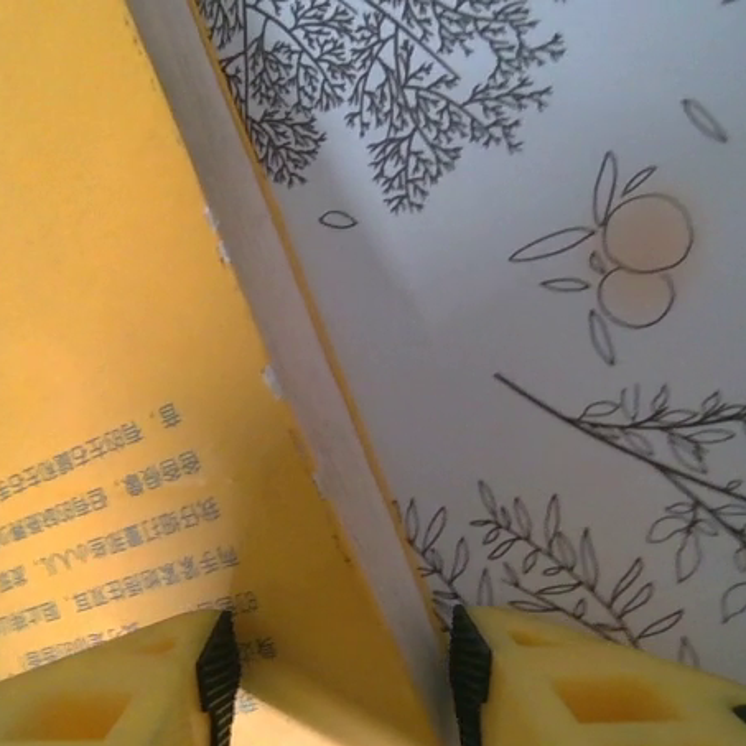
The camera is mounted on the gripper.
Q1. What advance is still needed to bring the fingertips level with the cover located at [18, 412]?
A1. Approx. 0.020 m.

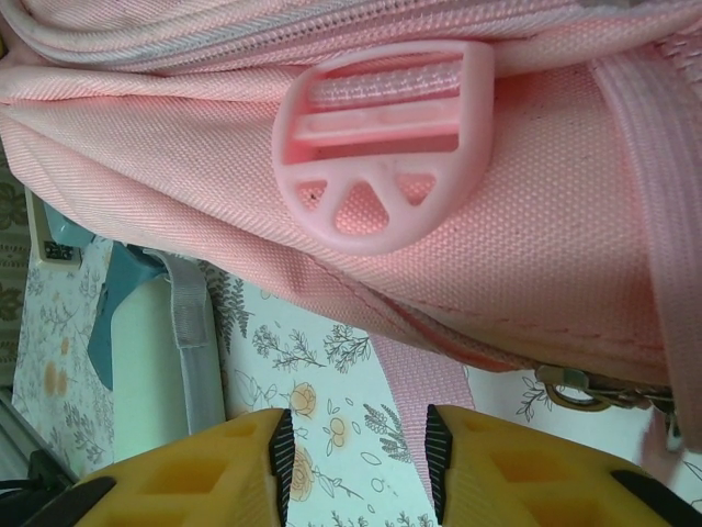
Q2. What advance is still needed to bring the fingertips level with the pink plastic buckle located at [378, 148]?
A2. Approx. 0.008 m.

